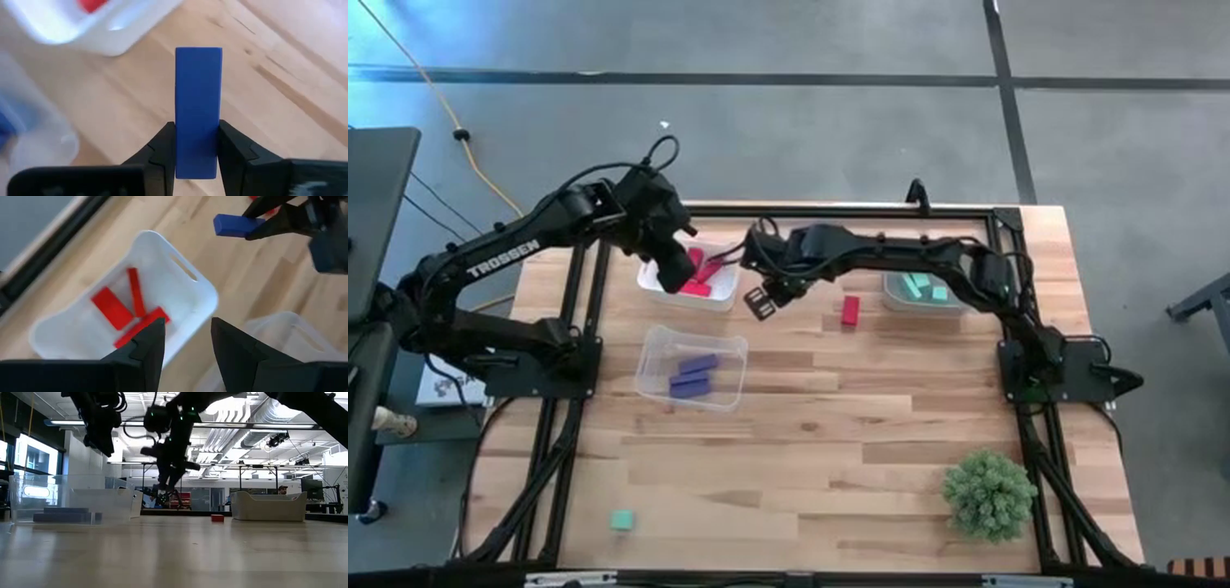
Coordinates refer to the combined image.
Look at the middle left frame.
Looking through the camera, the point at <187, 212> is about 33 cm away.
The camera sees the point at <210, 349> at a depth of 30 cm.
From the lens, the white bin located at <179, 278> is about 31 cm away.
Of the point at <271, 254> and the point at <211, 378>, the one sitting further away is the point at <271, 254>.
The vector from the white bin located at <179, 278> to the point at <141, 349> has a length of 25 cm.
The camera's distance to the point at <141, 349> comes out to 7 cm.
